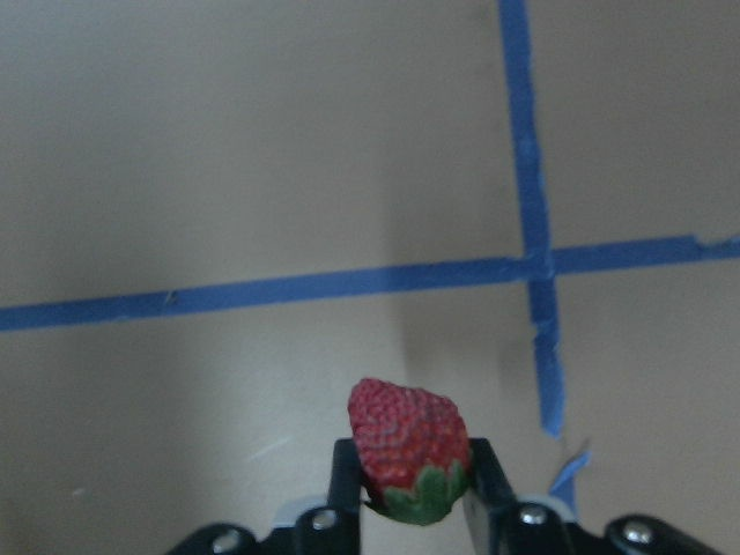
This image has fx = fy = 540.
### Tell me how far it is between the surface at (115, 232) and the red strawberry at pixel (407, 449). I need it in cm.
It's about 14.2cm.

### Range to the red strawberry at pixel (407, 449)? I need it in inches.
Roughly 5.3in.

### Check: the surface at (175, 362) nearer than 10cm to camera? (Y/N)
N

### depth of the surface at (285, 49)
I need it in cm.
Approximately 19.5cm.

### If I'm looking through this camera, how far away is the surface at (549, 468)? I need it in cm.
Roughly 19.5cm.

